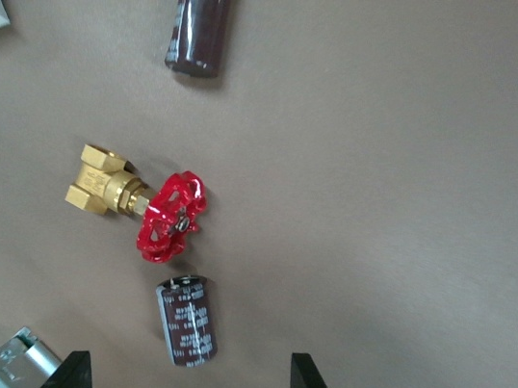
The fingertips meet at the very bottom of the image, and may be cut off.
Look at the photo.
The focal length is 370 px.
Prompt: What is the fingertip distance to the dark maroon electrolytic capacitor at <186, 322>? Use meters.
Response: about 0.049 m

